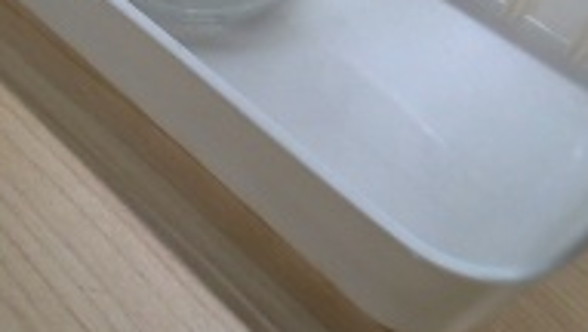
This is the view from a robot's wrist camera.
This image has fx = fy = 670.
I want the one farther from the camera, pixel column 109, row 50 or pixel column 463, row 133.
pixel column 463, row 133

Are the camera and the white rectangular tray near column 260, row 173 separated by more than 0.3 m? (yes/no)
no

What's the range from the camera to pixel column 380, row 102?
~0.213 m

